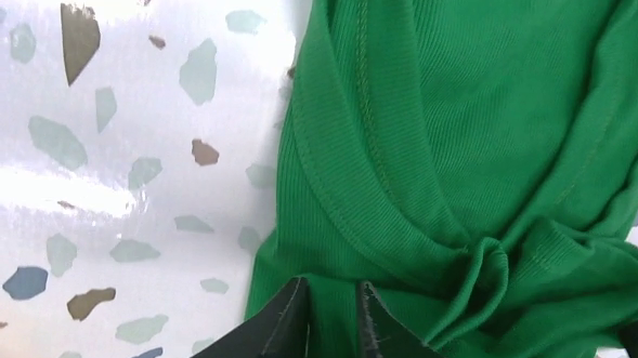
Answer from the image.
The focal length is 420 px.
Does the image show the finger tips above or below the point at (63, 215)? below
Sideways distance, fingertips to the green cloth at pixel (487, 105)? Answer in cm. right 6 cm
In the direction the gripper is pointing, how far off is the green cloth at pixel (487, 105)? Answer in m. approximately 0.07 m
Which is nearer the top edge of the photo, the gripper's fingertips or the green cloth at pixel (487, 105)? the green cloth at pixel (487, 105)
